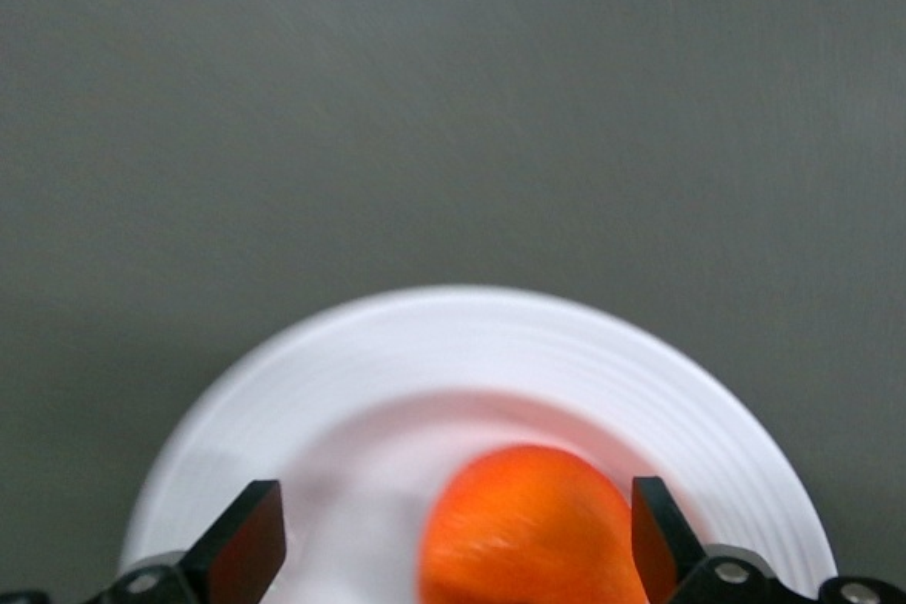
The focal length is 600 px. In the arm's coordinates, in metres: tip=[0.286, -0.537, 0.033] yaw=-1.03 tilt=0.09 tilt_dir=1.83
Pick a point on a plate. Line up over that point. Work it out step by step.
Plate: at (367, 401)
Spot straight below the gripper: (460, 517)
Gap right in the picture ~ -0.034 m
Gap up in the picture ~ 0.024 m
Picture right, in the arm's axes = (cos(yaw), sin(yaw)) = (cos(-1.03), sin(-1.03)) = (0.515, -0.857)
Picture up, in the arm's axes = (-sin(yaw), cos(yaw)) = (0.857, 0.515)
Move = gap right * picture right + gap up * picture up = -0.034 * (0.515, -0.857) + 0.024 * (0.857, 0.515) = (0.003, 0.041) m
New position = tip + move = (0.286, -0.537) + (0.003, 0.041) = (0.289, -0.496) m
Length of the move = sqrt(0.003**2 + 0.041**2) = 0.041 m
Lined up already (within 0.02 m)? 0.041 >= 0.02, so no
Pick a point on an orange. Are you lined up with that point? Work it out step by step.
Orange: at (526, 573)
Spot straight below the gripper: (460, 517)
Gap right in the picture ~ 0.019 m
Gap up in the picture ~ -0.011 m
Picture right, in the arm's axes = (cos(yaw), sin(yaw)) = (cos(-1.03), sin(-1.03)) = (0.515, -0.857)
Picture up, in the arm's axes = (-sin(yaw), cos(yaw)) = (0.857, 0.515)
Move = gap right * picture right + gap up * picture up = 0.019 * (0.515, -0.857) + (-0.011) * (0.857, 0.515) = (0.000, -0.022) m
New position = tip + move = (0.286, -0.537) + (0.000, -0.022) = (0.286, -0.559) m
Length of the move = sqrt(0.000**2 + (-0.022)**2) = 0.022 m
Lined up (within 0.02 m)? 0.022 >= 0.02, so no
